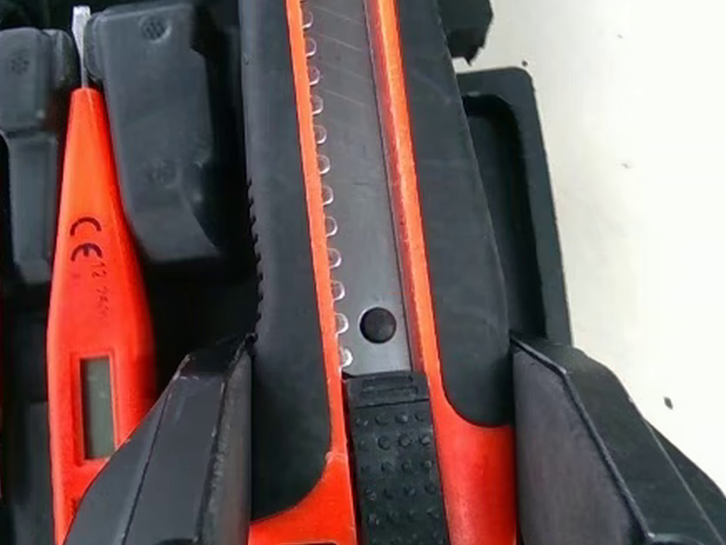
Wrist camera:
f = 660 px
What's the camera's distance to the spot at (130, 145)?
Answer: Seen from the camera, the spot at (130, 145) lies at a depth of 11.6 centimeters.
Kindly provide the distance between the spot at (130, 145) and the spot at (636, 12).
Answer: The 3D distance between the spot at (130, 145) and the spot at (636, 12) comes to 11.1 centimeters.
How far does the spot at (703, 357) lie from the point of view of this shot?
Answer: Relative to the camera, the spot at (703, 357) sits at a depth of 13.0 centimeters.
